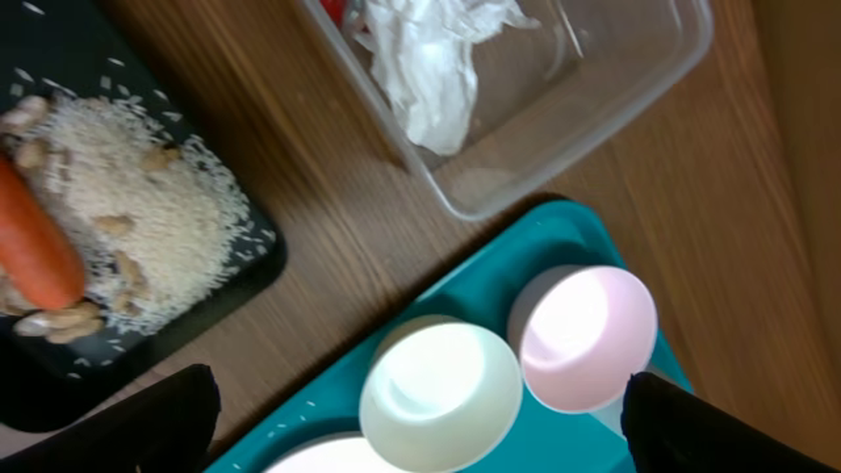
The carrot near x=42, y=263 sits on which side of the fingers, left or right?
Left

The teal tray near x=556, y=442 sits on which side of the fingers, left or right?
Right

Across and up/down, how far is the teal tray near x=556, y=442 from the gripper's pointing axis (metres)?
Right: 0.127 metres / down: 0.278 metres

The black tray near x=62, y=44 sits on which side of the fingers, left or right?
Left

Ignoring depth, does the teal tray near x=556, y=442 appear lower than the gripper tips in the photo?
Yes

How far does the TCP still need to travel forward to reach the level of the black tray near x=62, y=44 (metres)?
0.186 metres

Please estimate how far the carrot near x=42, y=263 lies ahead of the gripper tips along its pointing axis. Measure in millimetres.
132 millimetres

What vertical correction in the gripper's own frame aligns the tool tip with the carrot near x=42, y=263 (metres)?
Down: 0.043 metres

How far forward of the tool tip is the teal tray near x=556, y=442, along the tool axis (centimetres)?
20.5 centimetres

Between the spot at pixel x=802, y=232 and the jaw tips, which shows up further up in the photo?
The spot at pixel x=802, y=232

